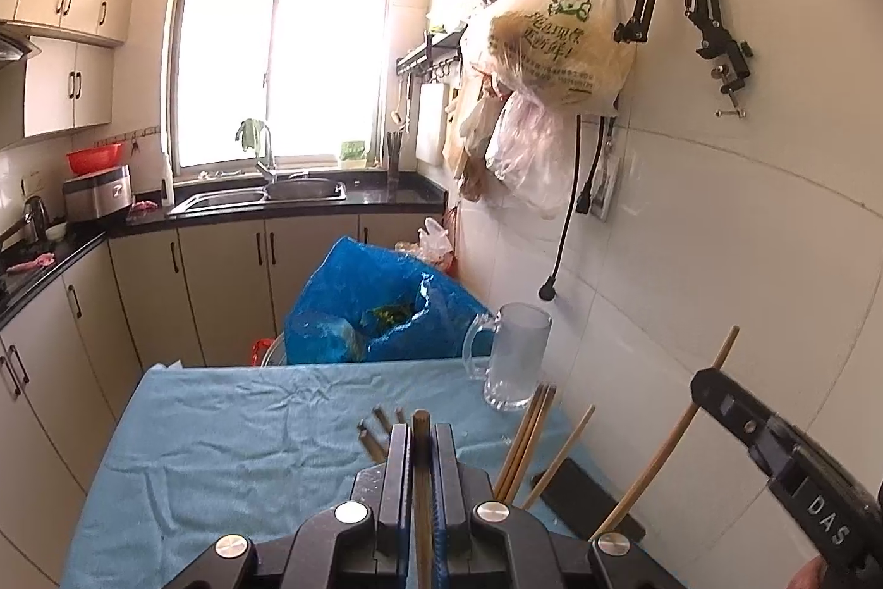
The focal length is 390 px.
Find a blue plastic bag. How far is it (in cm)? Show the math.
Location: (374, 303)
Edges: (296, 302), (471, 295)
Apparent span = √((471 − 296)² + (302 − 295)²) = 175 px
True span ≈ 40.1 cm
Depth = focal length × true span / apparent span = 390 × 40.1 / 175 = 89.4 cm
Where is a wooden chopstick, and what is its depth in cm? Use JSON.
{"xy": [571, 441], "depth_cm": 30.1}
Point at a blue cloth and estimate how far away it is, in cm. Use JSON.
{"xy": [212, 452], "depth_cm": 45.9}
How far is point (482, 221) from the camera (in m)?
1.15
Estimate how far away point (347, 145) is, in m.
1.83
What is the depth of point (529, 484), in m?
0.47
